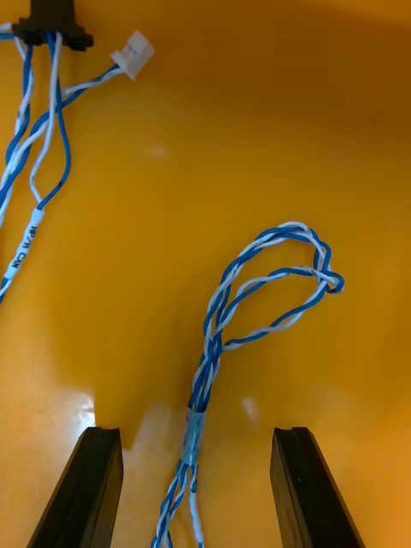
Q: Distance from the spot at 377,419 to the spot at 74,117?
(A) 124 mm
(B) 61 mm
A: A
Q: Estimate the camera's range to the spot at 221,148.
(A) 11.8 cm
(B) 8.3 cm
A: B
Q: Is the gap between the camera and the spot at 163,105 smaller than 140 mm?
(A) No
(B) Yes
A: B
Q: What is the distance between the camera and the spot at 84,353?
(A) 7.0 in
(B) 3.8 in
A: B
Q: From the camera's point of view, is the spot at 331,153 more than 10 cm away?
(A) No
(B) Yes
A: A
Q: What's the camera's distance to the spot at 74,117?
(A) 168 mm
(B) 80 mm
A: B
